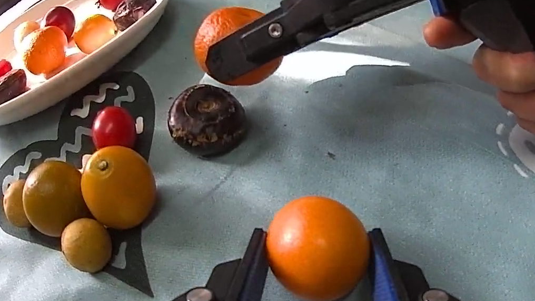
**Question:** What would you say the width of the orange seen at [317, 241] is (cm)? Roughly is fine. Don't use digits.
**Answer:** Four centimetres.

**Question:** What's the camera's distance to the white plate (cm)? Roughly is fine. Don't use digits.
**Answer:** Seventeen centimetres.

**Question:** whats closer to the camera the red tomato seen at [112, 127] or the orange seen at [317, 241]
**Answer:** The orange.

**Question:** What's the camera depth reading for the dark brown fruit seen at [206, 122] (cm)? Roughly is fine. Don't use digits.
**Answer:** Sixteen centimetres.

